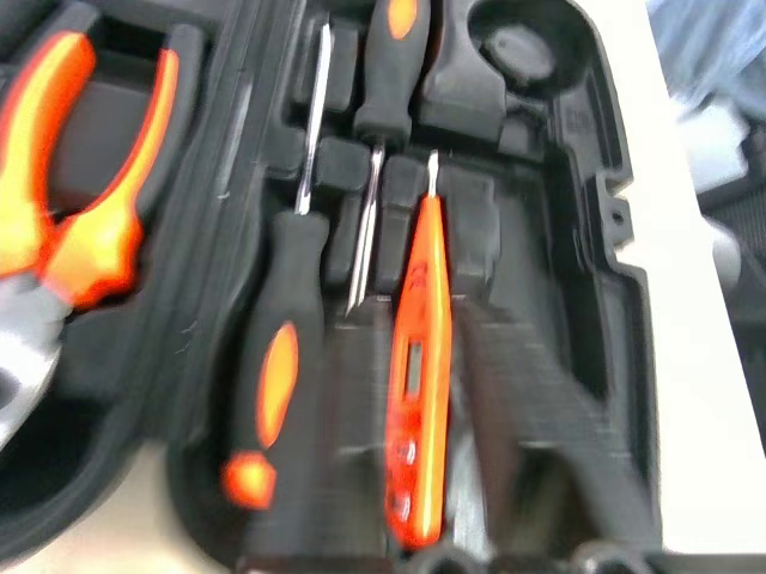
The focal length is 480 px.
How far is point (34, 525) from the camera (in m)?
0.10
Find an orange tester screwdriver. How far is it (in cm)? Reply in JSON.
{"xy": [421, 353], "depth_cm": 13.6}
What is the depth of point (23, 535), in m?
0.10
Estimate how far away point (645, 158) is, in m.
0.23
